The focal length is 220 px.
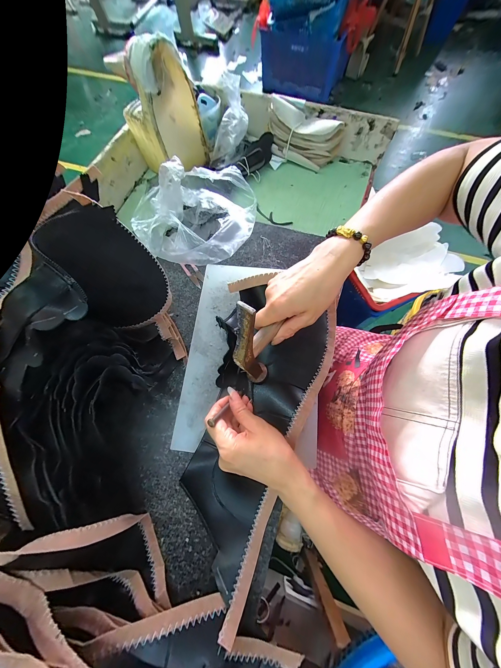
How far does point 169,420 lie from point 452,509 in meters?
0.326

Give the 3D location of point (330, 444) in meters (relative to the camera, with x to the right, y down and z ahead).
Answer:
(0.132, 0.182, 0.363)

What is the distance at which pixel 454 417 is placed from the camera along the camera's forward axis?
183 mm

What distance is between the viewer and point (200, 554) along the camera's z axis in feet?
0.939

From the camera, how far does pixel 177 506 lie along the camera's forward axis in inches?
11.98

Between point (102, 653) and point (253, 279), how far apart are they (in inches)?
16.47

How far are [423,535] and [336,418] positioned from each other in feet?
0.638

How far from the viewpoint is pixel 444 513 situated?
157 millimetres

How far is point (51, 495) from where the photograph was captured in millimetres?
235

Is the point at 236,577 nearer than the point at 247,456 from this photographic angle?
No

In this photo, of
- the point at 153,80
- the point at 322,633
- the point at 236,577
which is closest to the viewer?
the point at 236,577

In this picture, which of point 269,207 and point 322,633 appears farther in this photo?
point 322,633

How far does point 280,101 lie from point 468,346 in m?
0.572

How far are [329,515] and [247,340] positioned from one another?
0.196 m

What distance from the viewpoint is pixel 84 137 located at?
1604 millimetres

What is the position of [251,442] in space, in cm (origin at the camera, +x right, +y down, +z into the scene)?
(0.1, 11.9, 24.0)

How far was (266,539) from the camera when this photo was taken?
0.947 ft

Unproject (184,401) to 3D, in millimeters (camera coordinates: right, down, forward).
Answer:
(-96, 98, 322)

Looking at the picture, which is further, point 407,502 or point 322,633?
point 322,633

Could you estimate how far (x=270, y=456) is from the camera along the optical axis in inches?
9.09

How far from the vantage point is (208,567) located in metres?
0.281

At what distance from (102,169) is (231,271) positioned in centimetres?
35.5

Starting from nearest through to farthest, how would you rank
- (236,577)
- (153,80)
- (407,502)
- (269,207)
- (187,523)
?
(407,502) < (236,577) < (187,523) < (153,80) < (269,207)
